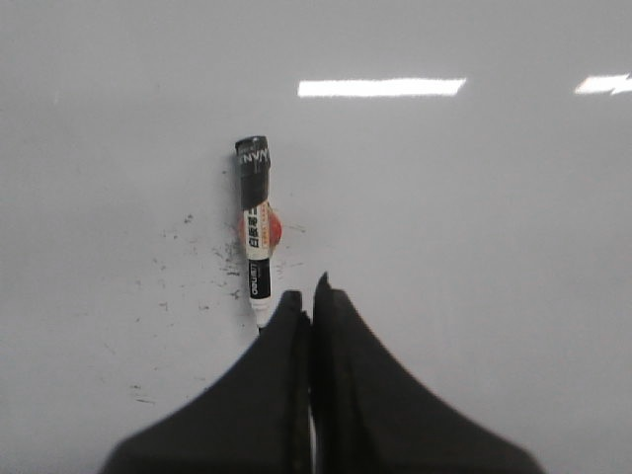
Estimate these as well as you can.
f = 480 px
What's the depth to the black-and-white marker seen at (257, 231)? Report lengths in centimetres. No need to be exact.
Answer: 31 centimetres
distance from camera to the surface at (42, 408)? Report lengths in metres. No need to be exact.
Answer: 0.36 metres
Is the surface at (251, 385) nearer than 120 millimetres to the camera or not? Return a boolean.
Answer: True
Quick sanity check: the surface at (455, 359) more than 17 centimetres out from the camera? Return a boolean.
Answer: True
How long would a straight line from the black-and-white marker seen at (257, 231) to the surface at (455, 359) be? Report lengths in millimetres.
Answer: 192 millimetres
